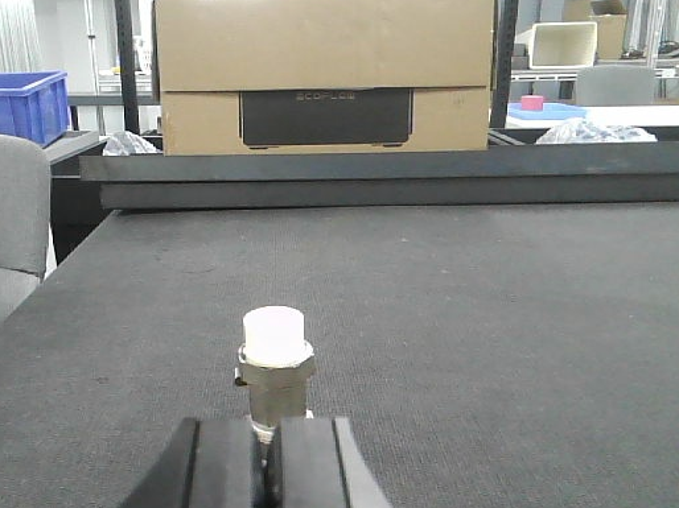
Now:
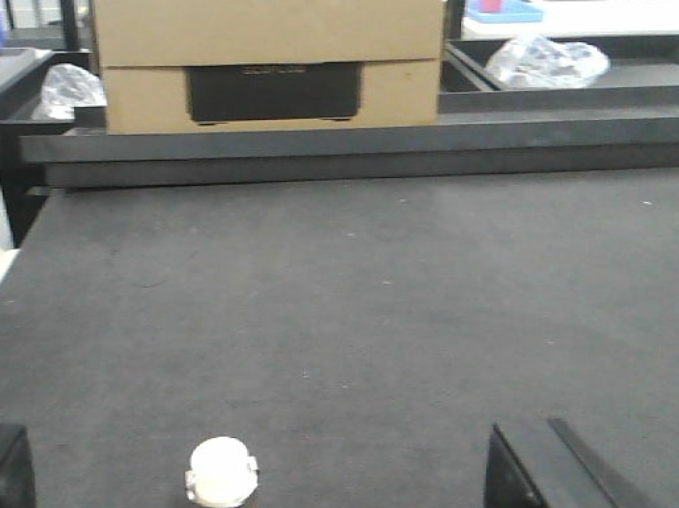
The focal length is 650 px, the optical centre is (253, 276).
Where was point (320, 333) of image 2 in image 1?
[375, 305]
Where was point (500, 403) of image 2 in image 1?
[579, 358]
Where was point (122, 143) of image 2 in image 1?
[176, 163]
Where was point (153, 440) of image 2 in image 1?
[198, 377]
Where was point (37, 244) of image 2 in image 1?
[89, 247]
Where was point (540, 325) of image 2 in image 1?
[616, 303]
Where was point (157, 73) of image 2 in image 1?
[213, 98]
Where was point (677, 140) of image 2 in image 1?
out of view
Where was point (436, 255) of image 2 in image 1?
[496, 254]
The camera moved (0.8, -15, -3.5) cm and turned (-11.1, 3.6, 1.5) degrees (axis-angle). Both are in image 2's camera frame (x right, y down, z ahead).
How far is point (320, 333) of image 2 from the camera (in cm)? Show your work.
In image 1: (375, 305)
Lens distortion: small
Corrected for the turn = (375, 305) rotated by (11.1, -3.6, -1.5) degrees = (333, 176)
Parallax in y = 176 - 333 = -157 px
Pixels from centre = 176 - 276 = -100 px
Depth = (focal length * move down - pixels from centre * move ahead) / parallax = (650 * (-15) - (-100) * (-3.5)) / (-157) = (-9750 - 350) / (-157) = -10100 / (-157) = 64.3 cm
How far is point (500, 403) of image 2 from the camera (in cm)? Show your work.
In image 1: (579, 358)
Lens distortion: small
Corrected for the turn = (579, 358) rotated by (11.1, -3.6, -1.5) degrees = (528, 223)
Parallax in y = 223 - 403 = -180 px
Pixels from centre = 223 - 276 = -53 px
Depth = (focal length * move down - pixels from centre * move ahead) / parallax = (650 * (-15) - (-53) * (-3.5)) / (-180) = (-9750 - 185.5) / (-180) = -9935.5 / (-180) = 55.2 cm
